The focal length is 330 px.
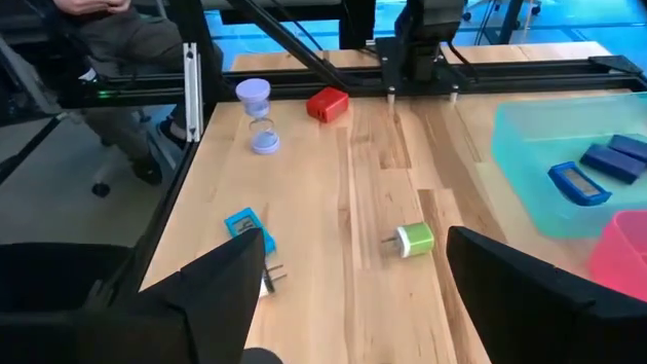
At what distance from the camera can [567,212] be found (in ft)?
1.089

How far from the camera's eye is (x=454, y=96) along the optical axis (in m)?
0.557

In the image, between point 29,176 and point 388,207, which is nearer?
point 388,207

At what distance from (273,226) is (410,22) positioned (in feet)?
1.188

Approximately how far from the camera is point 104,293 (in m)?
0.319

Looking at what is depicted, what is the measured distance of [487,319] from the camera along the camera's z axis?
84 mm

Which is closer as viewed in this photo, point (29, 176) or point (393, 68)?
point (393, 68)

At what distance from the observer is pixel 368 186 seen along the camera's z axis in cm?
43.9

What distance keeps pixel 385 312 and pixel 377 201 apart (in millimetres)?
143

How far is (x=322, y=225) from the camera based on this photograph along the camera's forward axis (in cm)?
40.1

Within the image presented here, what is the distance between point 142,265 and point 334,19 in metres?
0.704

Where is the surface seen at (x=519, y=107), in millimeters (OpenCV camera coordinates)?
(264, -100, 439)

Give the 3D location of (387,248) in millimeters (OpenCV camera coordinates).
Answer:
(72, 75, 373)

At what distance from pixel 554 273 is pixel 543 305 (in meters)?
0.011

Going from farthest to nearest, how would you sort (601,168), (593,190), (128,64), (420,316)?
1. (128,64)
2. (601,168)
3. (593,190)
4. (420,316)

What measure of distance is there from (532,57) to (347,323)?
25.45 inches

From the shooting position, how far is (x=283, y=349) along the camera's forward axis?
1.002 ft

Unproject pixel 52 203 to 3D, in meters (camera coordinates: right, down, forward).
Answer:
(-1.316, 0.103, 1.633)

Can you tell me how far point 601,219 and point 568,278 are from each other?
0.358 m

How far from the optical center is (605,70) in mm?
581

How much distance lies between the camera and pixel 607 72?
0.579 metres

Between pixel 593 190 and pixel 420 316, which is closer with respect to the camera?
pixel 420 316

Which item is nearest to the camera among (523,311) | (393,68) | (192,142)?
(523,311)
